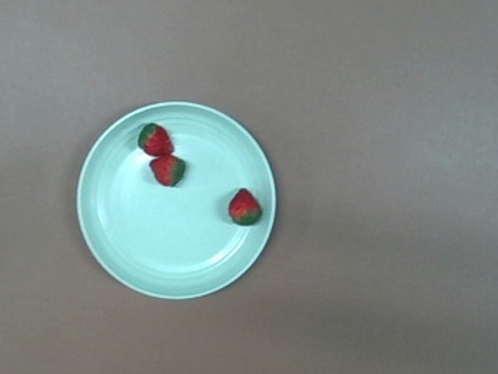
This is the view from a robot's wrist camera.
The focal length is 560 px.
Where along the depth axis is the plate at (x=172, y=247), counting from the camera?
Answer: Roughly 581 millimetres from the viewpoint.
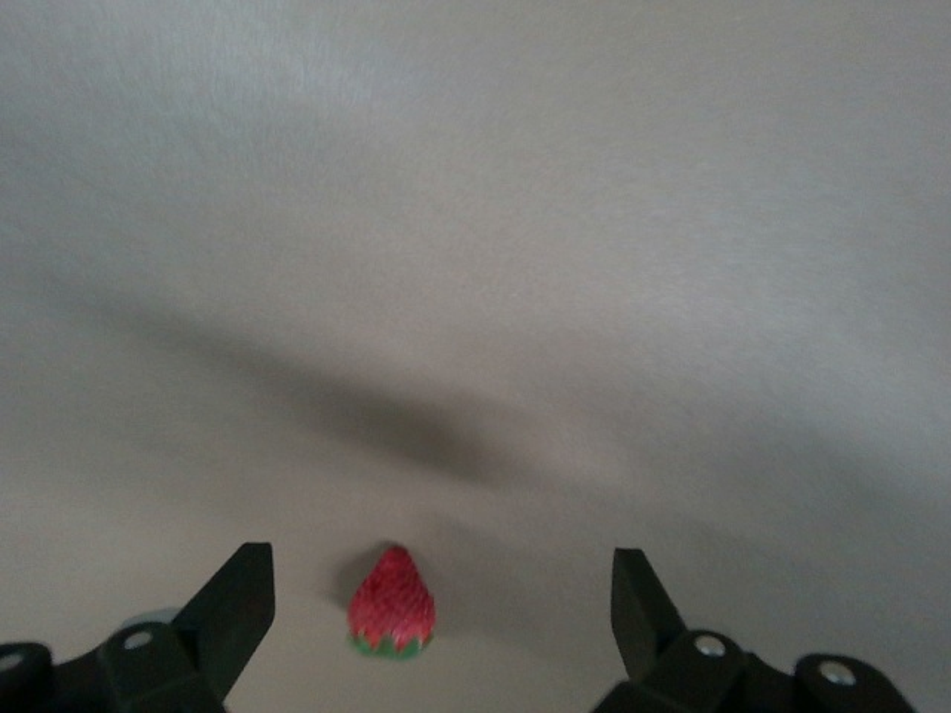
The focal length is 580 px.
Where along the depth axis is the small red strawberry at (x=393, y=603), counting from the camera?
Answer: Roughly 209 millimetres from the viewpoint.
